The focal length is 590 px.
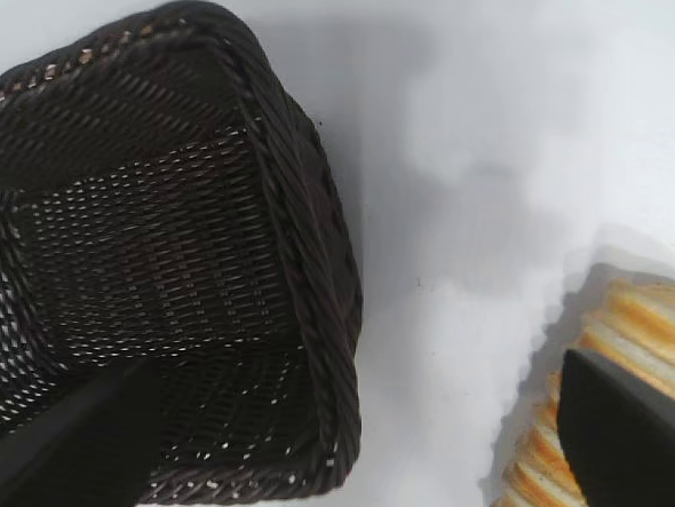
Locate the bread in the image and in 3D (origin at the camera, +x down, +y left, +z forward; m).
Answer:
(659, 348), at (0.040, -0.134, 0.246)

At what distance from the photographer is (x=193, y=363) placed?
367 millimetres

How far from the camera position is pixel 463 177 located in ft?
1.03

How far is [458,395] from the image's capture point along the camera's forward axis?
0.32 metres

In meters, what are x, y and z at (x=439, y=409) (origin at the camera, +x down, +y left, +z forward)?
(0.086, -0.057, 0.326)

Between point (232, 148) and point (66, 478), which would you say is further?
point (232, 148)

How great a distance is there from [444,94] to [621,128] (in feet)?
0.30

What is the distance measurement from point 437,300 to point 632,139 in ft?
0.41

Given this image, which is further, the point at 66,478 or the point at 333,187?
the point at 333,187

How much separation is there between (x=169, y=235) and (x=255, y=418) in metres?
0.15

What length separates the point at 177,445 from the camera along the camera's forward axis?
287 mm

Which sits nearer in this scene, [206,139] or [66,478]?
[66,478]

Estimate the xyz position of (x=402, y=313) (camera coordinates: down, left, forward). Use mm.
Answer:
(34, -37, 333)

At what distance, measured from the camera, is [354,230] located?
13.57 inches

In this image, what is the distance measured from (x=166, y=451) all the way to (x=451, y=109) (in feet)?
0.74

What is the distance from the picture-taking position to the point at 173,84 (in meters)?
0.27

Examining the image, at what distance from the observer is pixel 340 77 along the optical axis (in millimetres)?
345

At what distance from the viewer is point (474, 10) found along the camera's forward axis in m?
0.31
